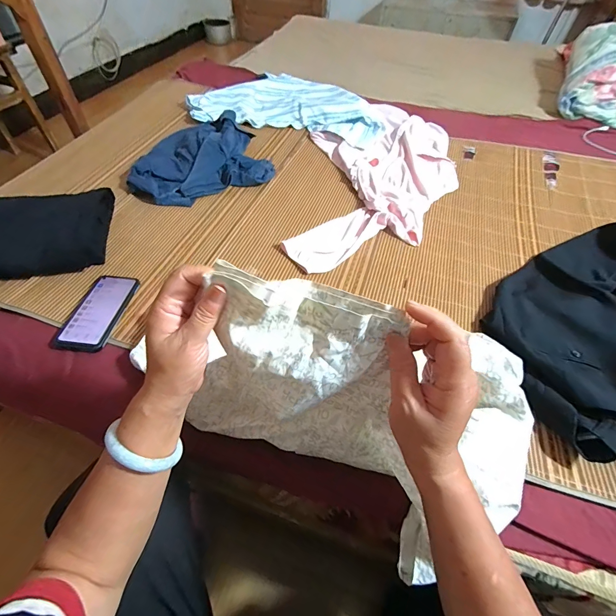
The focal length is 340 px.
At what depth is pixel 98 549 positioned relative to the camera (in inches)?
12.04

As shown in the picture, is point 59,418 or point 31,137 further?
point 31,137

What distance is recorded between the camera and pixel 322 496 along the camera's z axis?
1.717 feet

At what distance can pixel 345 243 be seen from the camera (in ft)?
2.413

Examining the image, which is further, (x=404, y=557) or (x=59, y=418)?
(x=59, y=418)

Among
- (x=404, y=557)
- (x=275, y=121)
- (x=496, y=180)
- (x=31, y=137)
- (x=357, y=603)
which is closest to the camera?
(x=404, y=557)

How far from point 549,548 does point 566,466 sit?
11.0 centimetres

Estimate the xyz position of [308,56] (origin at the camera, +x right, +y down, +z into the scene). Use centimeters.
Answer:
(0.1, -110.8, 149.3)

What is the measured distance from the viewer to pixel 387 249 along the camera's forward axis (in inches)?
28.88

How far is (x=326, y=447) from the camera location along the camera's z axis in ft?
1.300

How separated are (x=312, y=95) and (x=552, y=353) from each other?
1003mm

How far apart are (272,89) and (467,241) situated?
82.6 cm

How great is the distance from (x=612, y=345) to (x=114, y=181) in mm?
1070

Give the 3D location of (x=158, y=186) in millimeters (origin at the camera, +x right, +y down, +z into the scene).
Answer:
(-353, -285, 785)

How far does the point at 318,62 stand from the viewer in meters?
1.479

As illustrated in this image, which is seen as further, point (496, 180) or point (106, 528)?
point (496, 180)

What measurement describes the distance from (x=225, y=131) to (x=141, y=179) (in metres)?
0.257

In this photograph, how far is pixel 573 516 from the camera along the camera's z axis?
1.412 ft

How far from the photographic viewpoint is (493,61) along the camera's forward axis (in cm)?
146.6

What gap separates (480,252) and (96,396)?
0.821 metres

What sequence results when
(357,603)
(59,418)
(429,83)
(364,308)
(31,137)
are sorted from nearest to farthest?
(364,308) → (59,418) → (357,603) → (429,83) → (31,137)

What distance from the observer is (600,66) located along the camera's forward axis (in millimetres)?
1118

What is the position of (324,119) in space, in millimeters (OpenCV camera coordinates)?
(49, -581, 1040)
